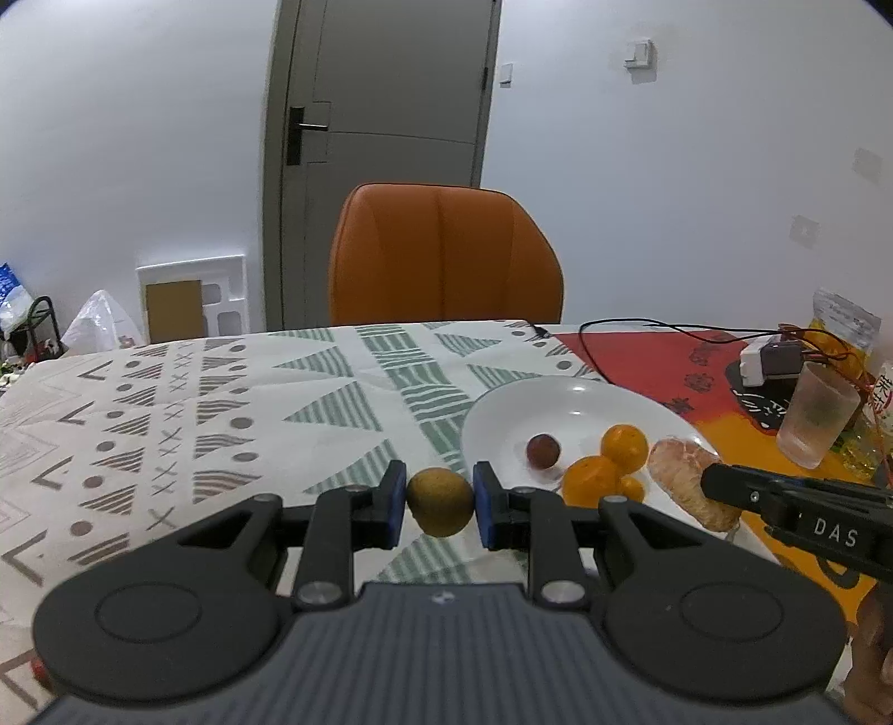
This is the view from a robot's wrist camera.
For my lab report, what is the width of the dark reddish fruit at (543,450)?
2.6 centimeters
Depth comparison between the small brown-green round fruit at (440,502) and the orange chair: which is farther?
The orange chair
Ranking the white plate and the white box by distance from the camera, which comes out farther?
The white box
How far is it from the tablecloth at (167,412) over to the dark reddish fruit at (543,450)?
30.6 centimeters
